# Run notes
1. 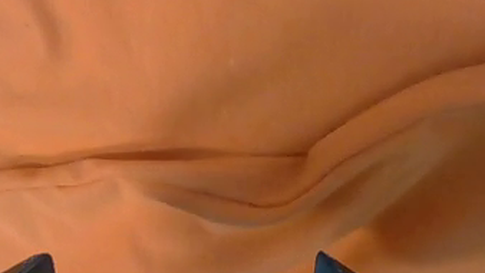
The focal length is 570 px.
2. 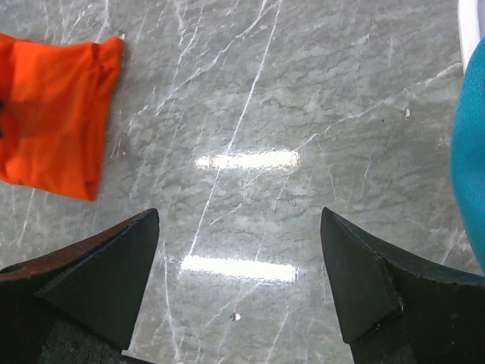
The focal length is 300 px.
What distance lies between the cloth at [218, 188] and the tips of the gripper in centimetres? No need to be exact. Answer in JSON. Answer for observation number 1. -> {"result_cm": 4}
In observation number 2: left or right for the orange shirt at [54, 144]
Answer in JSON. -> {"result": "left"}
